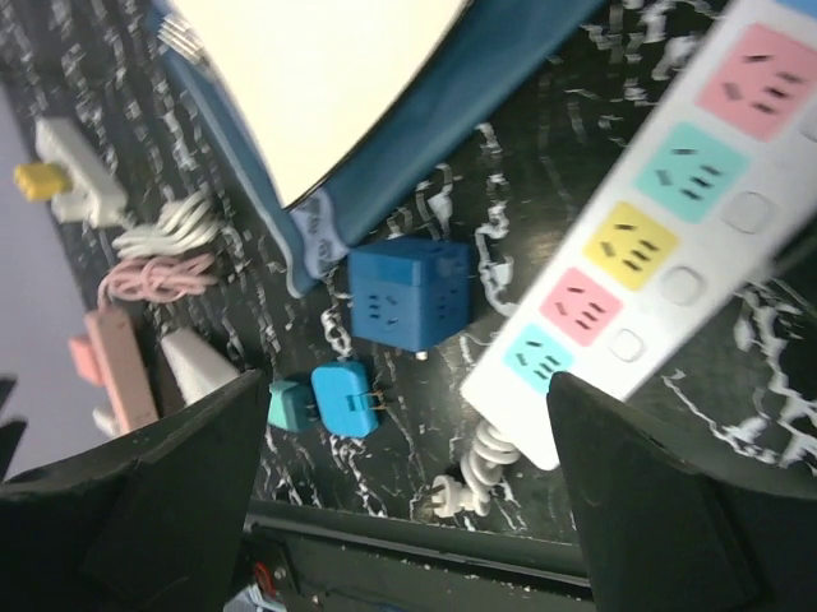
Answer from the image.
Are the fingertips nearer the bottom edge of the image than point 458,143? Yes.
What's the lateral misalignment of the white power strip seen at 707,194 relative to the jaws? About 13.3 centimetres to the right.
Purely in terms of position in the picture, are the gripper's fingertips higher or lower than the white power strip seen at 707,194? The gripper's fingertips are lower in the picture.
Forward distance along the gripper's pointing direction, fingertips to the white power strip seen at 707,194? Approximately 10.0 centimetres.
